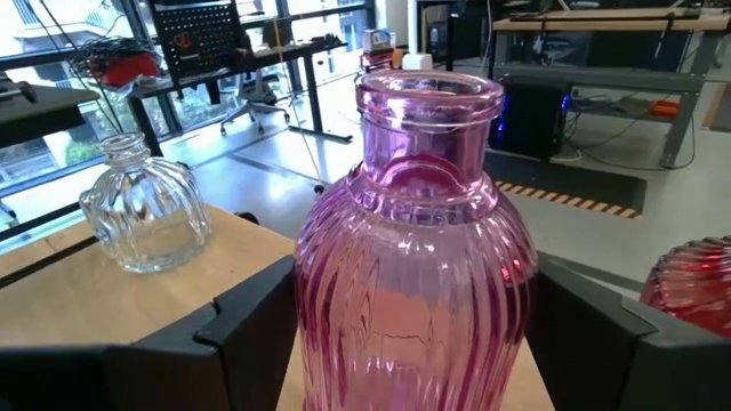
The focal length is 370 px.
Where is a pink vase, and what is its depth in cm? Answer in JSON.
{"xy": [414, 263], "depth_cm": 8.0}
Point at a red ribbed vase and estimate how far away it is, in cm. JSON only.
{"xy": [697, 284], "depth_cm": 7.6}
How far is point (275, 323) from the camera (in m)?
0.084
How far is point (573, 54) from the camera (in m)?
2.868
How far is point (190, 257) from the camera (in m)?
0.247
